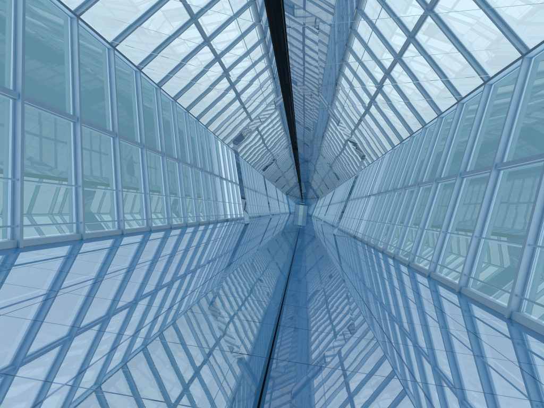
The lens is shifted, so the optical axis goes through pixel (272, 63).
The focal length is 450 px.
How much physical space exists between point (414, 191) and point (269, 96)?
6.05m

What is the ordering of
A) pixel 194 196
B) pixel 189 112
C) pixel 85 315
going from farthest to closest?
pixel 189 112 → pixel 194 196 → pixel 85 315

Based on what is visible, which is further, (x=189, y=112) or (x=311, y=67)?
(x=189, y=112)

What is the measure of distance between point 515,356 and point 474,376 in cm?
103

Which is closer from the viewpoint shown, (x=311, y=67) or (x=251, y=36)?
(x=251, y=36)

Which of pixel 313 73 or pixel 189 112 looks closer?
pixel 313 73

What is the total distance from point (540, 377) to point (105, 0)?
778 centimetres

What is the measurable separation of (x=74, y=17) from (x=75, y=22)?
0.37 ft

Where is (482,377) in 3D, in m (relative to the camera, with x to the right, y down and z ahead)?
(1.55, 2.32, 3.32)

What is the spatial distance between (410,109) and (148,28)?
8.09 m

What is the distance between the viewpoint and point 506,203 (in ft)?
87.5

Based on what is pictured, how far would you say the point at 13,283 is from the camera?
4.37 meters

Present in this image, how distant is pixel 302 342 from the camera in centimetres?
362

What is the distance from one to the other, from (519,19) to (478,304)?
4369mm

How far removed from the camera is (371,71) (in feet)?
30.4

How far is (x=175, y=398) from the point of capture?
2.34 metres

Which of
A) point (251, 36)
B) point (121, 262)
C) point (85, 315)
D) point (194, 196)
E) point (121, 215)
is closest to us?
point (85, 315)

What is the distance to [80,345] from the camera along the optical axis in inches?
116

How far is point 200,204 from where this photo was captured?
3182cm

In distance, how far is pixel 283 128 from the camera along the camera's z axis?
15.5 metres

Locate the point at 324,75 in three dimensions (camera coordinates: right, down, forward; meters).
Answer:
(1.07, 0.23, 9.22)

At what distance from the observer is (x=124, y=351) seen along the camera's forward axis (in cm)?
293

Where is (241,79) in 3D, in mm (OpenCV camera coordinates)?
(-721, 380, 10617)
